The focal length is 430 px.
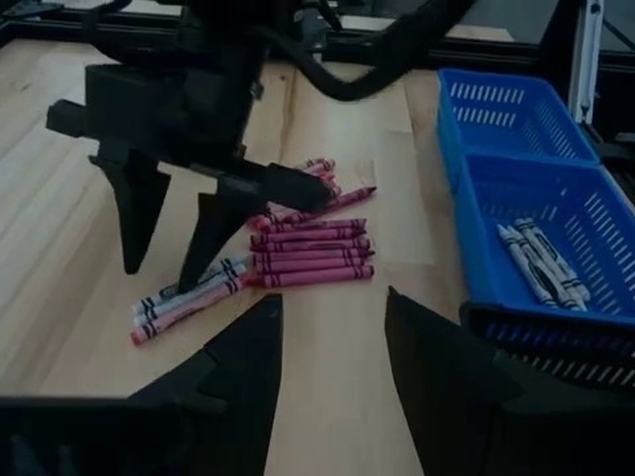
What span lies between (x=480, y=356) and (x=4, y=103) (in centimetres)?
54.7

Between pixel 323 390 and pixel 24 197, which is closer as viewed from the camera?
pixel 323 390

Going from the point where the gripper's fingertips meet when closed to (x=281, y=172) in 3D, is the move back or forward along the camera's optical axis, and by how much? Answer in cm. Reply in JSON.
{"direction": "forward", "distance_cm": 12.7}

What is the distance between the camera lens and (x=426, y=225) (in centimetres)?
36.2

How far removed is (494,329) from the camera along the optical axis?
24.4cm

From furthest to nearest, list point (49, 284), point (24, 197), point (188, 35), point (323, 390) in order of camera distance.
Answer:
point (24, 197)
point (49, 284)
point (323, 390)
point (188, 35)

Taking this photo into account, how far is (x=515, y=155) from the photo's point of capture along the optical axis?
13.56 inches

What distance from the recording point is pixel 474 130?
46.8 centimetres

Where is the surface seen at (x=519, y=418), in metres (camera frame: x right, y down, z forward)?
(0.026, 0.023, 0.055)

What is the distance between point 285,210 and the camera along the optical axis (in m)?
0.35

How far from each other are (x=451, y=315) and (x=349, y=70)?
0.38 metres

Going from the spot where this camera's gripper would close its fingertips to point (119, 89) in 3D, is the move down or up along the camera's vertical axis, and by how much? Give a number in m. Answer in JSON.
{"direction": "up", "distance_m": 0.092}

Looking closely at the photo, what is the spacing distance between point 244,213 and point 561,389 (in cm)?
22.9

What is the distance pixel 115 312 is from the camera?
0.28 metres

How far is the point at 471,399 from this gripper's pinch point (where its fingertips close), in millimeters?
47

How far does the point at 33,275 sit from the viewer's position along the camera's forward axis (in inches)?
11.43

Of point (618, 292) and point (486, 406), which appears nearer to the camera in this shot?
point (486, 406)

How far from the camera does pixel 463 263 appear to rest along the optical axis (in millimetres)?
325

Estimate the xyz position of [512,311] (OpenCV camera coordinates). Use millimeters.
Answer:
(106, 40, 237)

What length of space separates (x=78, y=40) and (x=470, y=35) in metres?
0.57

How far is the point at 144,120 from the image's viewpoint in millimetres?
211

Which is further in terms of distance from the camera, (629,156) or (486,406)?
(629,156)

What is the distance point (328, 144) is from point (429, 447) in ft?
1.25

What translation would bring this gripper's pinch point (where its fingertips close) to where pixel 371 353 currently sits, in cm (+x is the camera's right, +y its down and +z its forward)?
(2.8, 5.3, 16.3)

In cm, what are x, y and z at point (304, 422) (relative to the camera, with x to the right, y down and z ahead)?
(-0.7, 10.3, 23.8)

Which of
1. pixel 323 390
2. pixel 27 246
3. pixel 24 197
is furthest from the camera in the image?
pixel 24 197

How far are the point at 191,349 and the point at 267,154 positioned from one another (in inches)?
8.62
